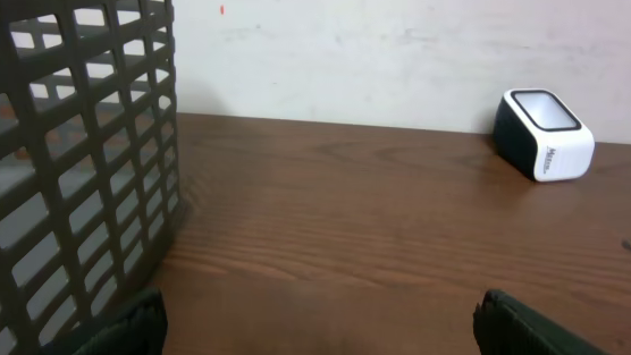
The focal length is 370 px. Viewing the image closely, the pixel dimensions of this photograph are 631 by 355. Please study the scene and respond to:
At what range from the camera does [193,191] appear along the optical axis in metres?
0.43

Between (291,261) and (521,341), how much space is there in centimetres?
27.7

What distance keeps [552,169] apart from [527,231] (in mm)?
127

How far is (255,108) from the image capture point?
2.032ft

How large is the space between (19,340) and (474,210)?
1.351ft

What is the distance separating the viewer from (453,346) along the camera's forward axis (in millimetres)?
270

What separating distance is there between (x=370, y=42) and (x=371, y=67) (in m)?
0.04

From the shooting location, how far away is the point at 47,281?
0.18 metres

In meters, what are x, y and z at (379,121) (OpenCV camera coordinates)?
(0.107, -0.093, 0.615)

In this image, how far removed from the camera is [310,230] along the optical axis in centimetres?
37.9

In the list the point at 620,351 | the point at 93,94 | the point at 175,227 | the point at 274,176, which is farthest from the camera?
the point at 274,176

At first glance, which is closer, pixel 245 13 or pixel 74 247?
pixel 74 247

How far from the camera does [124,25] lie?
206 millimetres

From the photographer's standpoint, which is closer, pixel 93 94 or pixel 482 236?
pixel 93 94

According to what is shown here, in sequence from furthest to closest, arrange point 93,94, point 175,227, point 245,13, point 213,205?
point 245,13 → point 213,205 → point 175,227 → point 93,94

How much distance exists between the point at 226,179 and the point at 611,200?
1.579 feet

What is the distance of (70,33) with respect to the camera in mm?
164

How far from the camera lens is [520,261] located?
13.86 inches

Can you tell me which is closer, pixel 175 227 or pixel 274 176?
pixel 175 227

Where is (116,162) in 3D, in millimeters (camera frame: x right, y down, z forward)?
(-120, -9, 222)

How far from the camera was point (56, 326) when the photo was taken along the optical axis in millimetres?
190

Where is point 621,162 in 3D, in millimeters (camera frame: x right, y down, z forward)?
(460, -22, 544)

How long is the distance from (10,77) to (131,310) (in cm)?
11.4
